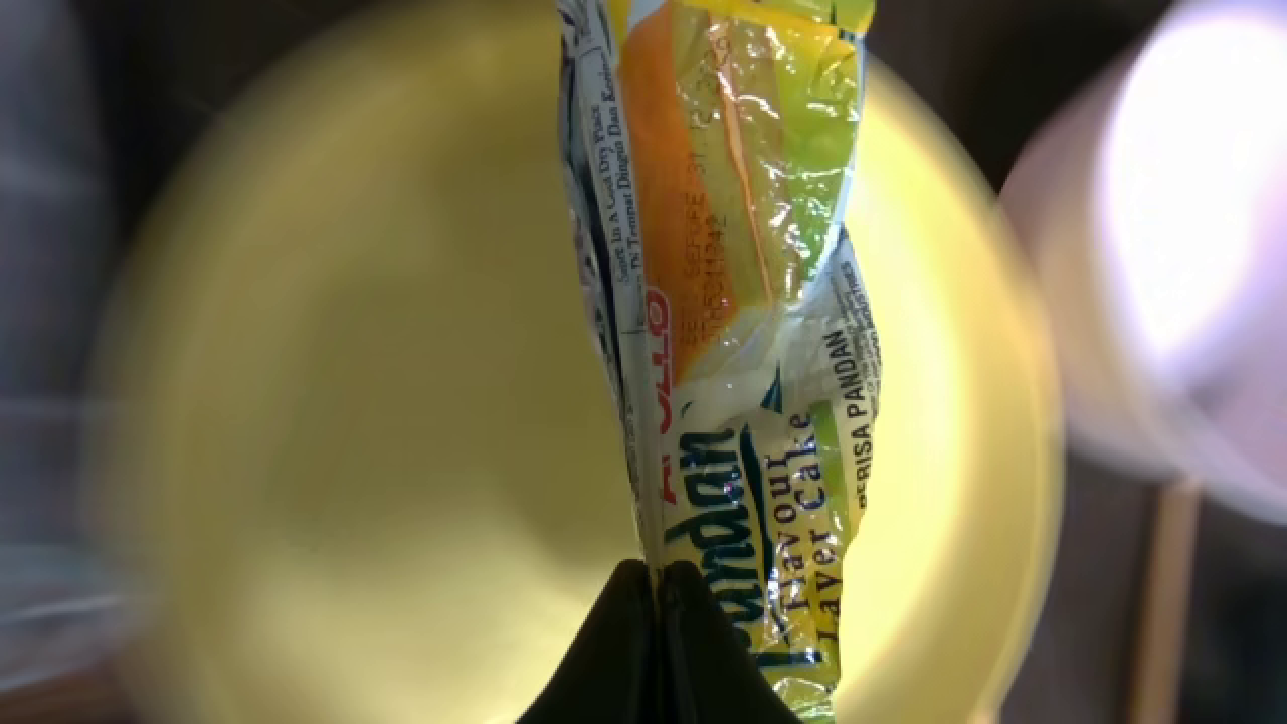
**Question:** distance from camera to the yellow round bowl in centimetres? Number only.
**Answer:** 13.3

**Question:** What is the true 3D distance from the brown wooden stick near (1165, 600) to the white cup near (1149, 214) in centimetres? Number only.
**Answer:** 11.2

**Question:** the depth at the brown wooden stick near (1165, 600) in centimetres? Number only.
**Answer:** 18.4

